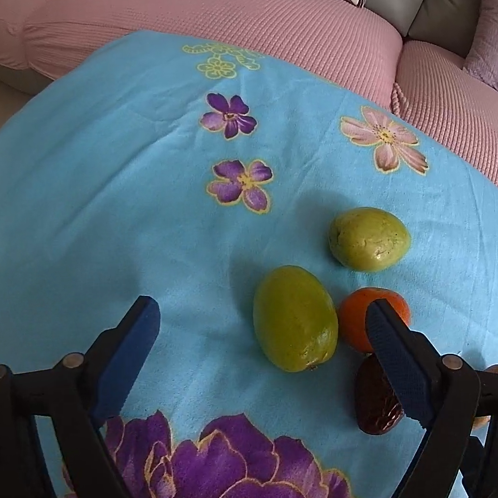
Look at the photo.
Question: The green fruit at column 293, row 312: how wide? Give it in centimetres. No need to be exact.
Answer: Roughly 4 centimetres.

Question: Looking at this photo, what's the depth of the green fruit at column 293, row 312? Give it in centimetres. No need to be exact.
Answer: Roughly 12 centimetres.

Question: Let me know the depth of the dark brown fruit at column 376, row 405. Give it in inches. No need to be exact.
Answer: Roughly 4 inches.

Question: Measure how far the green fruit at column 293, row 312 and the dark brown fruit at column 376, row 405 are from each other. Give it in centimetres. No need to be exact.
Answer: Roughly 6 centimetres.

